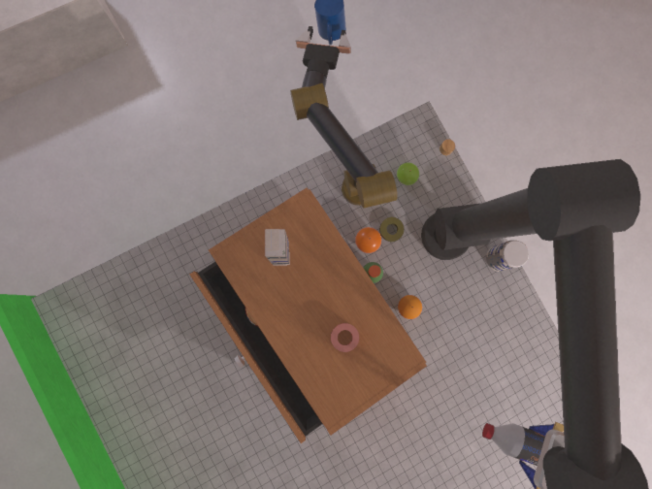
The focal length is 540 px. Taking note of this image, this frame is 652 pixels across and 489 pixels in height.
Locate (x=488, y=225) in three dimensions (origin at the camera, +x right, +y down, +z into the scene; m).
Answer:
(0.316, -0.037, 1.033)

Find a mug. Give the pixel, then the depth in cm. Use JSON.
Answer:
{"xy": [330, 18], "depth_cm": 134.0}

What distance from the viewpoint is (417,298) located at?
1.44 metres

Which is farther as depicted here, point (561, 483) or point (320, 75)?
point (320, 75)

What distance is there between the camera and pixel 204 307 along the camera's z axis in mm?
1463

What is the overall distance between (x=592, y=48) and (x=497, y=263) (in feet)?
4.53

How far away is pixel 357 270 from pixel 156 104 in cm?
137.0

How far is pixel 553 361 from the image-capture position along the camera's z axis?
1.47 metres

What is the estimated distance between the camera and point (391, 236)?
1.48 m

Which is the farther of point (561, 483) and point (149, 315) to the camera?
point (149, 315)

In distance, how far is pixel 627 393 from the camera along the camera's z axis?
2066mm

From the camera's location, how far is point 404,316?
1.44 meters

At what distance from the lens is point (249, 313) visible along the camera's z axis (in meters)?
1.16

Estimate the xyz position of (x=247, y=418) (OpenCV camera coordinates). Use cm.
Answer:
(-20.3, 45.6, 143.2)

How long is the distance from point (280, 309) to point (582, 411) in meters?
0.61

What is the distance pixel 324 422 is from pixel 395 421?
0.40 meters

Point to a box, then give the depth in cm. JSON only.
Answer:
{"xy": [277, 246], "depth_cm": 95.3}

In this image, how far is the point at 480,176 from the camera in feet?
7.07
